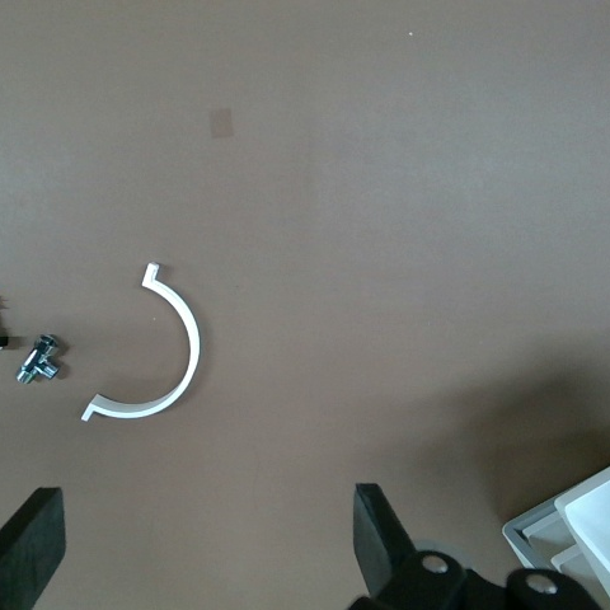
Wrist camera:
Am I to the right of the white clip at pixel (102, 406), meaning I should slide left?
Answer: yep
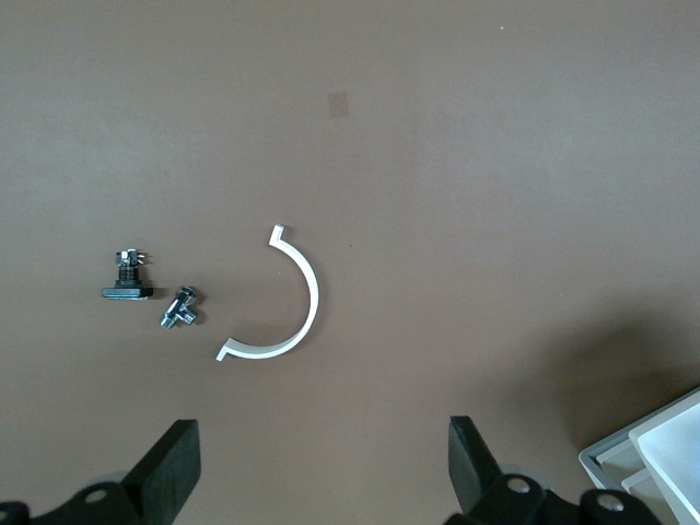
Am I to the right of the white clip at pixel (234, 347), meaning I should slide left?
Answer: yep
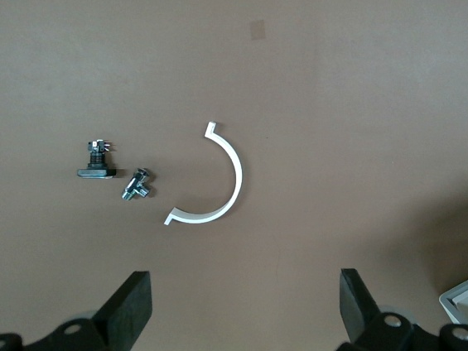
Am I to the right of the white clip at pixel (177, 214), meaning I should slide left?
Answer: yep
